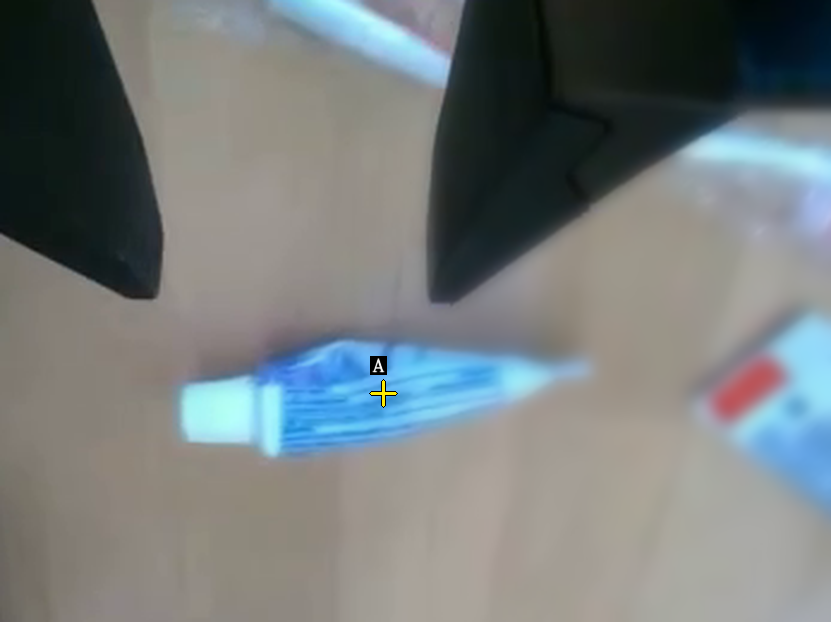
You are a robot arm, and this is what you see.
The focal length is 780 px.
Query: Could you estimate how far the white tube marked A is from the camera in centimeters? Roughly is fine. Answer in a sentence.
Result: The camera sees the white tube marked A at a depth of 18 cm.
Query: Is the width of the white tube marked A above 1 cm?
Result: Yes.
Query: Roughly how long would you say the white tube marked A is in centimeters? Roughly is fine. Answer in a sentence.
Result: Lengthwise, the white tube marked A comes in at around 9 cm.
